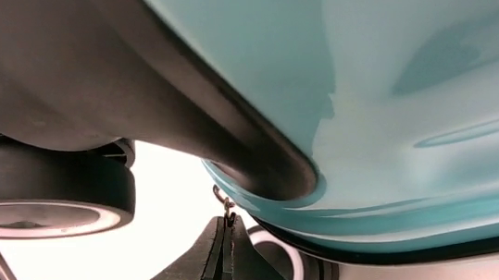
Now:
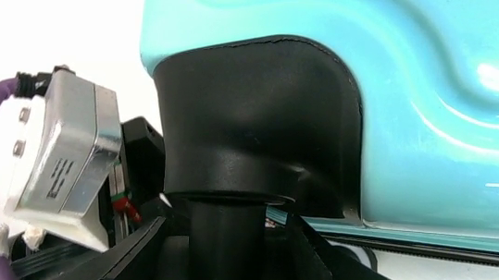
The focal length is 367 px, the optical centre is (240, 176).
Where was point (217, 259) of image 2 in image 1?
moved
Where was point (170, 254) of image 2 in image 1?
on the gripper
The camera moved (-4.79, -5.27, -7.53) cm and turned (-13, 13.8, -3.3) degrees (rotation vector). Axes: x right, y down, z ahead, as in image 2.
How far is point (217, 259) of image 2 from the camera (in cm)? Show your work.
In image 1: it moved, so can't triangulate
Estimated depth ~ 10.4 cm
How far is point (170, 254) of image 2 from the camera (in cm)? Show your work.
In image 1: it moves with the camera, so can't triangulate
Estimated depth ~ 10.1 cm
